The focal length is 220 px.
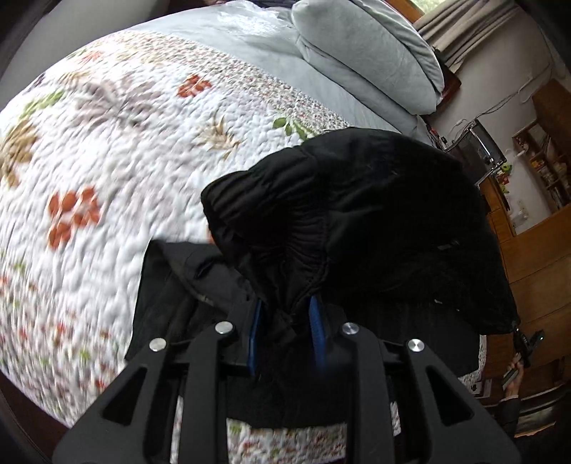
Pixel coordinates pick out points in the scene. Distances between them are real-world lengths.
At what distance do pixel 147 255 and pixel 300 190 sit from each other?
172 millimetres

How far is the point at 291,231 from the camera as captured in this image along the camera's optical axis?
0.109m

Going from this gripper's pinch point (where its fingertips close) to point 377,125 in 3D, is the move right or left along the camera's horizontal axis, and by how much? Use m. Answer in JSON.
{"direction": "right", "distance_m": 0.367}

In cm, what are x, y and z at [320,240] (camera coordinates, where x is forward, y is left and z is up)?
(10.8, -1.6, -0.3)

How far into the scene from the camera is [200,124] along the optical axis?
0.998ft

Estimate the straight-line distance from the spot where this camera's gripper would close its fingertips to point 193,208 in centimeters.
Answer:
17.0

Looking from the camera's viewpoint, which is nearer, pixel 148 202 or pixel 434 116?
pixel 148 202

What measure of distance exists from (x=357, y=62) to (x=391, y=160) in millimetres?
867

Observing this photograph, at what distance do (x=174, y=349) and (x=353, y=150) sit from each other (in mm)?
119

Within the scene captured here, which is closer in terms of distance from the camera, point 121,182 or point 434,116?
point 121,182

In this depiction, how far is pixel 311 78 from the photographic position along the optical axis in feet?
2.125

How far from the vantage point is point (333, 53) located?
63.5 cm

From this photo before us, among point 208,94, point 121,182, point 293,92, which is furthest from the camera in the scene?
point 293,92

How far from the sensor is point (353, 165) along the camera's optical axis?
10.4cm

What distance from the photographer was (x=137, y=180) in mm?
212

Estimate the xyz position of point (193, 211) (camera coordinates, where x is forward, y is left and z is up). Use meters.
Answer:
(0.239, 0.110, 0.027)

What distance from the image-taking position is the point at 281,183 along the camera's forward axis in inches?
3.82

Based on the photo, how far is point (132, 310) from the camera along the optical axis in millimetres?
161

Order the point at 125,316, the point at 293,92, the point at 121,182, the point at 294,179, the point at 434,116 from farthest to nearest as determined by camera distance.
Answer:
the point at 434,116
the point at 293,92
the point at 121,182
the point at 125,316
the point at 294,179

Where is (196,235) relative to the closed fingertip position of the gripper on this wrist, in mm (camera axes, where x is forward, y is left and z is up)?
(98, 102, 34)

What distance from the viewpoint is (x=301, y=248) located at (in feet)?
0.365

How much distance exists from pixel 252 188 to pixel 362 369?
0.278 ft

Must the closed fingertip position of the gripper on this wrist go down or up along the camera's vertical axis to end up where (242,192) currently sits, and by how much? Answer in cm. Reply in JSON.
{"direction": "up", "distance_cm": 5.4}

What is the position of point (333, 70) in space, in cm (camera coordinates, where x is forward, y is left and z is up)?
(71.0, -19.3, 68.9)

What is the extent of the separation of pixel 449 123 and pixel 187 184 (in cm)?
275.1

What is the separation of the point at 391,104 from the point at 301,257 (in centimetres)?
101.0

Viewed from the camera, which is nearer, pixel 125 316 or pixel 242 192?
pixel 242 192
